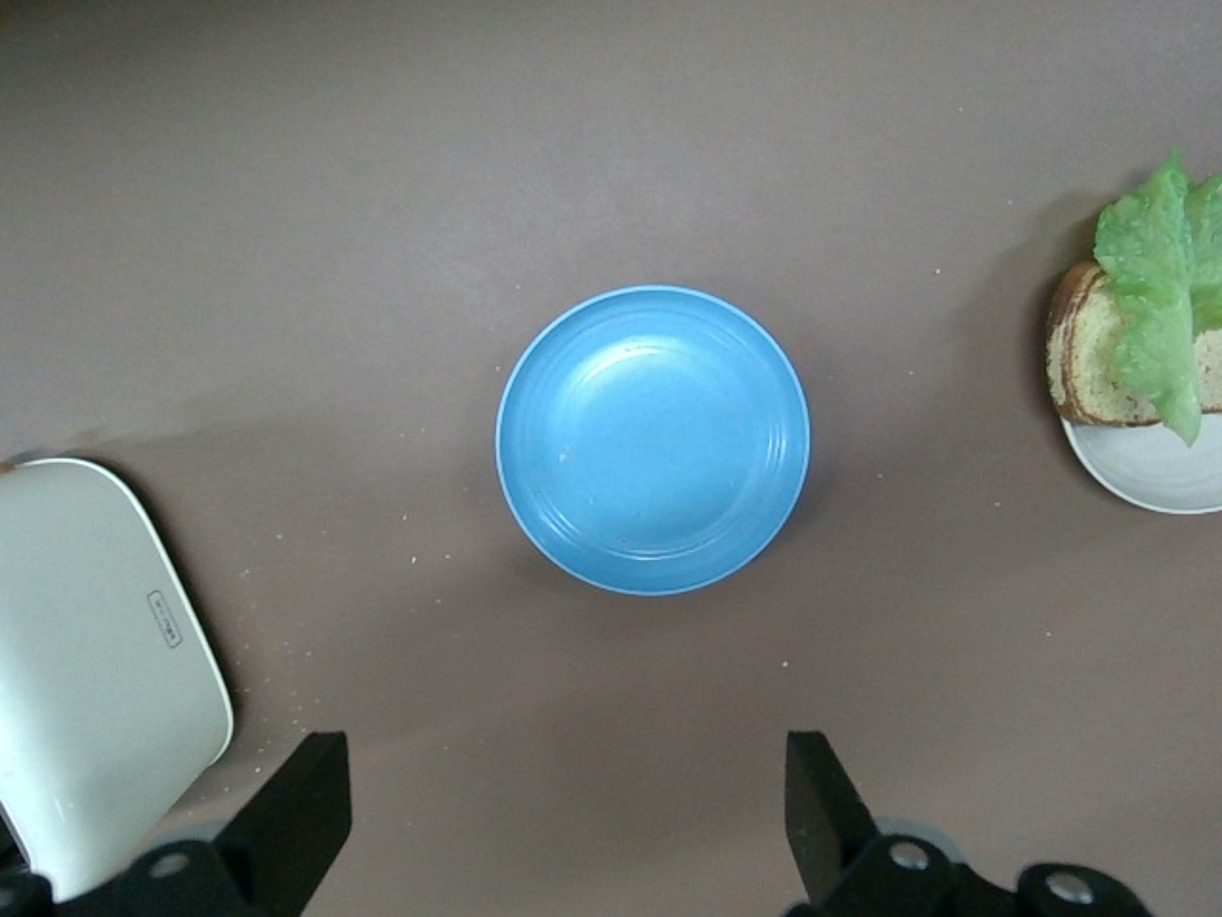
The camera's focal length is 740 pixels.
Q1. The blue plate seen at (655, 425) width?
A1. approximately 19.8 centimetres

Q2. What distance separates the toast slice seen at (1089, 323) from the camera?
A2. approximately 43.4 centimetres

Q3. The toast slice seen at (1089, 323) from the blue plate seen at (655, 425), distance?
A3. approximately 26.5 centimetres

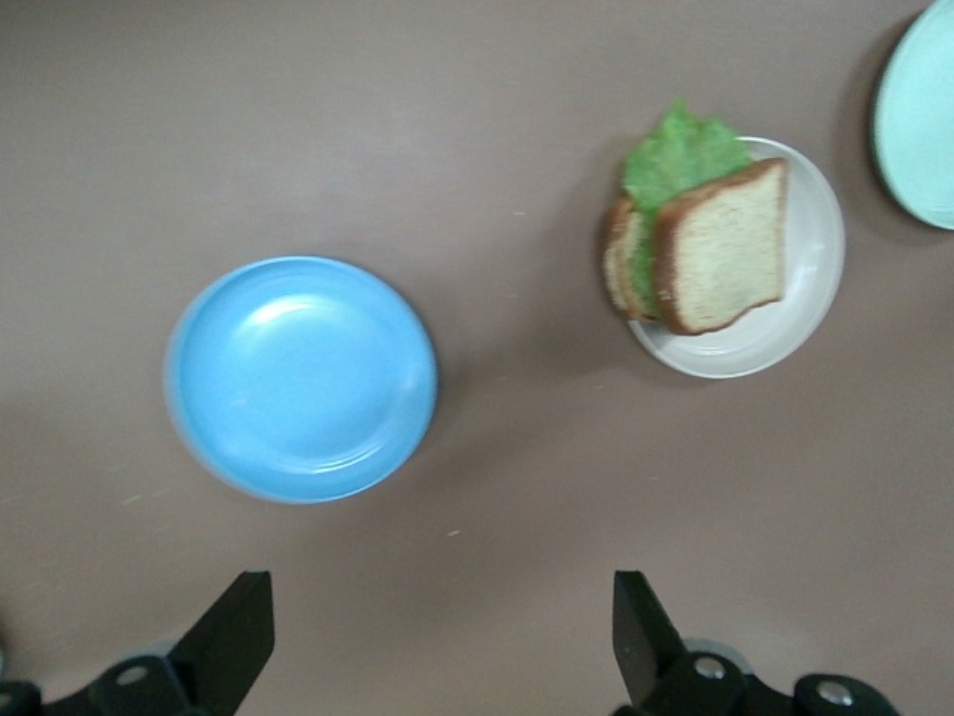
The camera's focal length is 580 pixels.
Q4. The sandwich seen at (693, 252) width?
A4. approximately 13.4 centimetres

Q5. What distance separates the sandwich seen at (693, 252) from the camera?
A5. approximately 41.1 centimetres

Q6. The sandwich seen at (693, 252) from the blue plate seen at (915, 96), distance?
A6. approximately 27.1 centimetres

